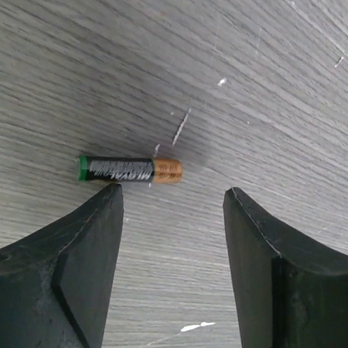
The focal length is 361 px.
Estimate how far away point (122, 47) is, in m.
0.124
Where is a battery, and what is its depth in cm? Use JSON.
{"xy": [130, 169], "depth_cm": 14.6}
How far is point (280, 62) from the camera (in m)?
0.156
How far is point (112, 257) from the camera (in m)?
0.125
